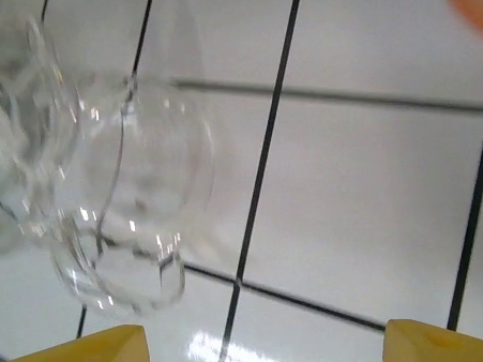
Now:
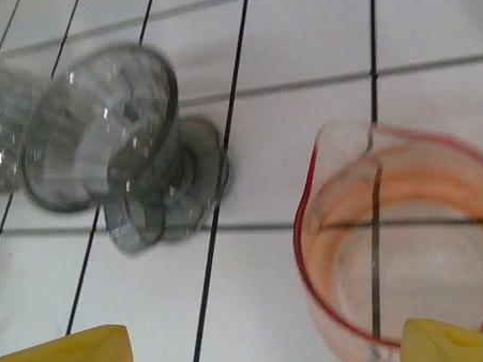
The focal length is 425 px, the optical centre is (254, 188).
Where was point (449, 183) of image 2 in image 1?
out of view
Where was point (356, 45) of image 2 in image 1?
out of view
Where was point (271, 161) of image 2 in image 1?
out of view
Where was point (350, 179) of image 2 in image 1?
out of view
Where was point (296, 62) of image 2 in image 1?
out of view
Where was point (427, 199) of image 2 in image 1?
out of view
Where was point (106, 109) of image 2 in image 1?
out of view
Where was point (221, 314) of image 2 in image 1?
[317, 2]
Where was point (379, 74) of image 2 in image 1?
out of view
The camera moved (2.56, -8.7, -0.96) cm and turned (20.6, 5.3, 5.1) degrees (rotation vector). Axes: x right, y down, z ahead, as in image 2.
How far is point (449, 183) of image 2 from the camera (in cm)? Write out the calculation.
Same point in image 1: out of view, so can't triangulate
Depth by eye ≈ 22.2 cm
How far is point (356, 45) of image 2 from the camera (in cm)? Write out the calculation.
Same point in image 1: out of view, so can't triangulate
Depth by eye ≈ 28.2 cm
